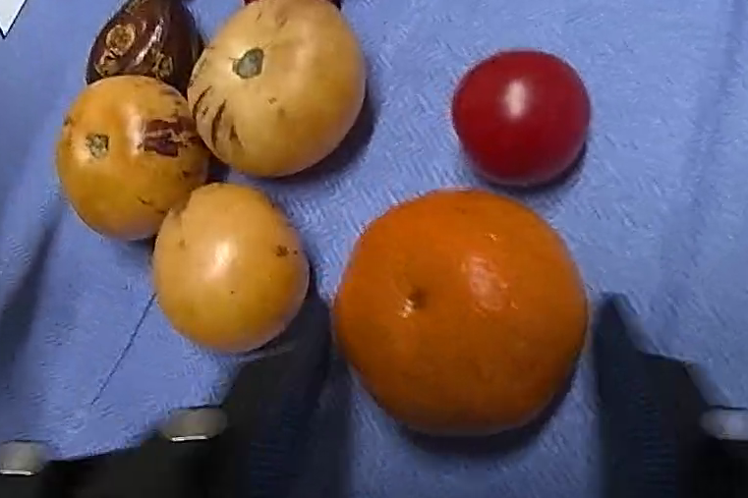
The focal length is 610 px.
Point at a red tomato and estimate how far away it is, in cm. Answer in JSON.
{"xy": [522, 109], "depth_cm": 12.3}
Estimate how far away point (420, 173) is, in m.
0.15
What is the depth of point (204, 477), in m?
0.07
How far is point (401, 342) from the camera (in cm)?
9.6
